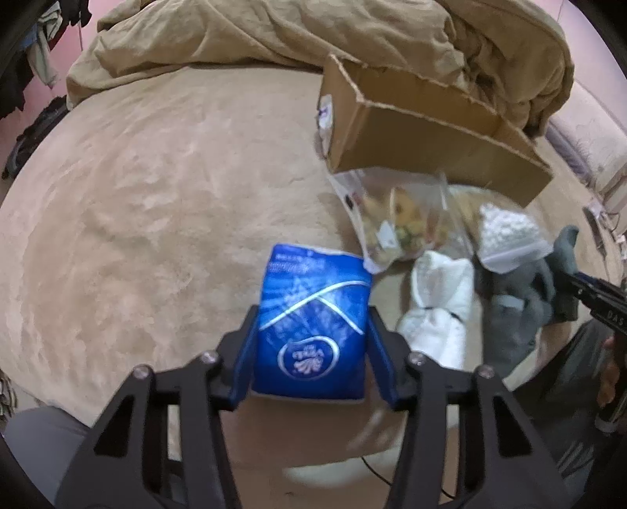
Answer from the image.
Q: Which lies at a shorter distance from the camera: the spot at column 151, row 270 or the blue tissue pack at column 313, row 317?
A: the blue tissue pack at column 313, row 317
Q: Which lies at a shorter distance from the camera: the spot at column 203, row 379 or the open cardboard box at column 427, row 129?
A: the spot at column 203, row 379
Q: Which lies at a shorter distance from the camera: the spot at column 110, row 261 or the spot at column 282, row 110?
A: the spot at column 110, row 261
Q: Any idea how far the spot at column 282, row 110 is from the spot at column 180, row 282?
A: 8.1 inches
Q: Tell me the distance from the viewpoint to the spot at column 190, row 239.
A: 5.4 inches
